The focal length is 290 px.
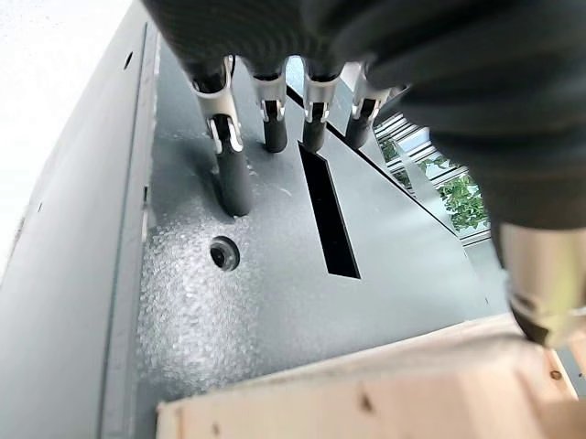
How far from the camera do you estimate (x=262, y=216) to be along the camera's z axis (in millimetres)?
125

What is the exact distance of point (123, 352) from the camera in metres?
0.070

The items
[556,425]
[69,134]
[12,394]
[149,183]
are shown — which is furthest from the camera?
[69,134]

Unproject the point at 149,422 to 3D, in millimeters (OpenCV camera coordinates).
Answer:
(-33, 41, 63)

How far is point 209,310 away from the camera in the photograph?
0.085m

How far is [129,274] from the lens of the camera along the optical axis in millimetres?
78

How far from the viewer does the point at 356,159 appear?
0.278 meters

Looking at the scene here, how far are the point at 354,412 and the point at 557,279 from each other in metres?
0.059

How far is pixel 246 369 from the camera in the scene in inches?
3.41

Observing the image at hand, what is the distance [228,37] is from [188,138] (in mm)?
51

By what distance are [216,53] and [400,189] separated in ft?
1.153

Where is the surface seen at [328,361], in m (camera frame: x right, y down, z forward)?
(0.012, 0.052, 0.118)

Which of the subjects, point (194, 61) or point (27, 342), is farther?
point (27, 342)

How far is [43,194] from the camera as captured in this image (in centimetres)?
24.6

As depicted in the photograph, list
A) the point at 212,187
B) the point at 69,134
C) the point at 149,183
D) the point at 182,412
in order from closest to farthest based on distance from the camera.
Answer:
the point at 182,412, the point at 149,183, the point at 212,187, the point at 69,134

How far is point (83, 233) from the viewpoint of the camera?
11.8 cm

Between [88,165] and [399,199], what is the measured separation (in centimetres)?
31.2

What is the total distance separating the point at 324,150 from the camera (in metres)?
0.221

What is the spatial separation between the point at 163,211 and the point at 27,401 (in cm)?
10.8

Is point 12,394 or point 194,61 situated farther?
point 12,394

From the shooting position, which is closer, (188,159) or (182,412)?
(182,412)

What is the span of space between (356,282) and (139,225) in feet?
0.402

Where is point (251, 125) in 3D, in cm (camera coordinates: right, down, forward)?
(-2.5, -5.8, 15.2)
